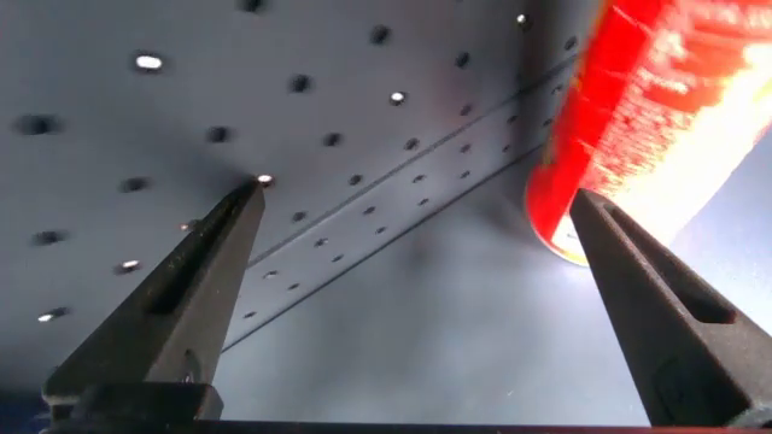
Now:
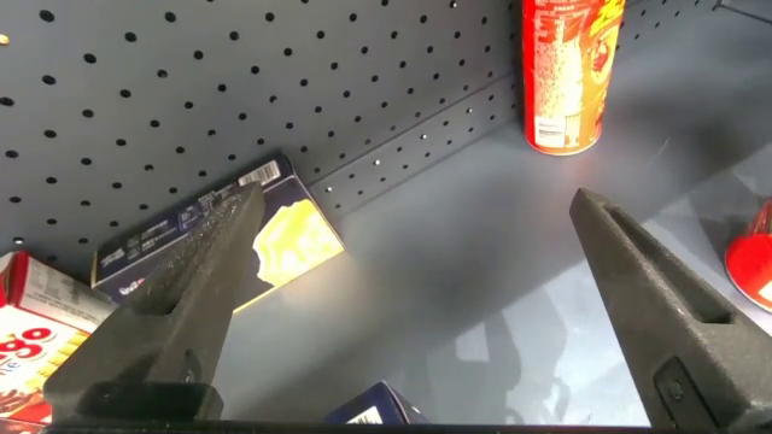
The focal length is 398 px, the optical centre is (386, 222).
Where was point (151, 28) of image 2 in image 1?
out of view
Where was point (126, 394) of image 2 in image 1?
on the gripper
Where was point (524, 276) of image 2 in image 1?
out of view
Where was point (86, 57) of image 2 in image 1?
out of view
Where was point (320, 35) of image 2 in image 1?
out of view
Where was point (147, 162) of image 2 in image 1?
out of view
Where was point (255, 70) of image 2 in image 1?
out of view
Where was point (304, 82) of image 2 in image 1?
out of view
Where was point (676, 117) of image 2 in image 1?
out of view
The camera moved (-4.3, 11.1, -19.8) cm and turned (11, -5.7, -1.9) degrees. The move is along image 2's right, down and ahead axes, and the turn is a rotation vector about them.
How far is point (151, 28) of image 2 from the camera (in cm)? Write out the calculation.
Match in image 1: out of view, so can't triangulate
Depth ≈ 22.4 cm
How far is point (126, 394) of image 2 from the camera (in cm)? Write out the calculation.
Match in image 1: it moves with the camera, so can't triangulate
Depth ≈ 6.3 cm
